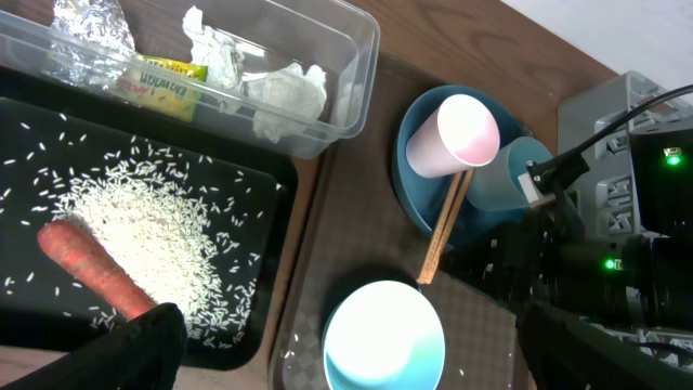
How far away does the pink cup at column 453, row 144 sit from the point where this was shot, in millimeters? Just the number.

353

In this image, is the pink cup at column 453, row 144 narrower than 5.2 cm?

No

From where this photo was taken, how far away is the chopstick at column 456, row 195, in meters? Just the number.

0.383

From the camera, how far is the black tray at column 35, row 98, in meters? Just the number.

0.293

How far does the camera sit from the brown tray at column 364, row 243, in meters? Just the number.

0.378

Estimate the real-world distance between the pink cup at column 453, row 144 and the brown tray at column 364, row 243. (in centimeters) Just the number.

13.7

